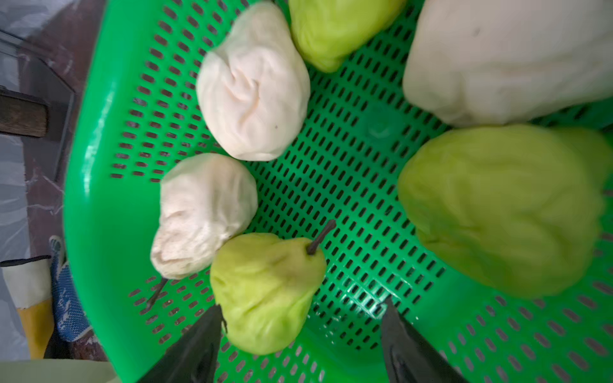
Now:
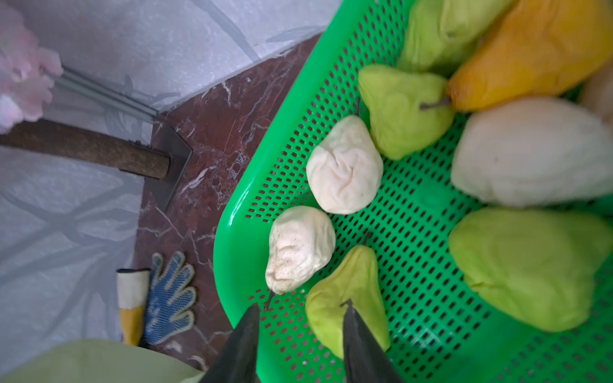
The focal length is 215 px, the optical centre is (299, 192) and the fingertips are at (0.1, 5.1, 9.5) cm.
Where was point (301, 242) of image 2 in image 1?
[191, 205]
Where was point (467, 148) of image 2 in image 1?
[430, 23]
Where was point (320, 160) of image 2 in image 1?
[211, 74]
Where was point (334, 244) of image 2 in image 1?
[255, 203]
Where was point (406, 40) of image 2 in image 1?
out of view
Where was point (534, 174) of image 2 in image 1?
[539, 52]
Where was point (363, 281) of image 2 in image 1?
[297, 247]
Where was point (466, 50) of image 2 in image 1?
out of view
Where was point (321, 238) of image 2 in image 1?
[226, 197]
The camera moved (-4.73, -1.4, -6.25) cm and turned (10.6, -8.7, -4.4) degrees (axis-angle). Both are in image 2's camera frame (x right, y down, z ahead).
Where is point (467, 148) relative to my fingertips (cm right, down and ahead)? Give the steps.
In image 1: (430, 23)
Lens distortion: small
Without the rotation = (430, 23) rotated by (-10.6, 8.7, 4.4) degrees = (472, 77)
Parallax in y = 77 - 148 = -71 px
Pixels from centre = 77 - 192 = -115 px
Depth = (focal length * move down - pixels from centre * move ahead) / parallax = (215 * (-1.4) - (-115) * (-6.25)) / (-71) = (-301 - 718.75) / (-71) = -1019.75 / (-71) = 14.4 cm
Right of the camera ~ 11.3 cm
Down from the camera ~ -2.7 cm
Offset = (right, down, depth) - fingertips = (11.3, -2.7, 14.4) - (0.1, 5.1, 9.5) = (11.2, -7.8, 4.9) cm
Between the fingers? no
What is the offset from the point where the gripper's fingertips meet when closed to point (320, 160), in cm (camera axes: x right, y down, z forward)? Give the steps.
In image 1: (211, 74)
Lens distortion: small
Without the rotation = (211, 74) rotated by (-10.6, 8.7, 4.4) degrees = (259, 121)
Parallax in x = 259 - 320 = -61 px
Pixels from centre = 259 - 299 = -40 px
Depth = (focal length * move right - pixels from centre * move ahead) / parallax = (215 * (-4.73) - (-40) * (-6.25)) / (-61) = (-1016.95 - 250) / (-61) = -1266.95 / (-61) = 20.8 cm
Right of the camera ~ 2.0 cm
Down from the camera ~ -2.9 cm
Offset = (right, down, depth) - fingertips = (2.0, -2.9, 20.8) - (0.1, 5.1, 9.5) = (1.9, -8.0, 11.3) cm
Between the fingers? no
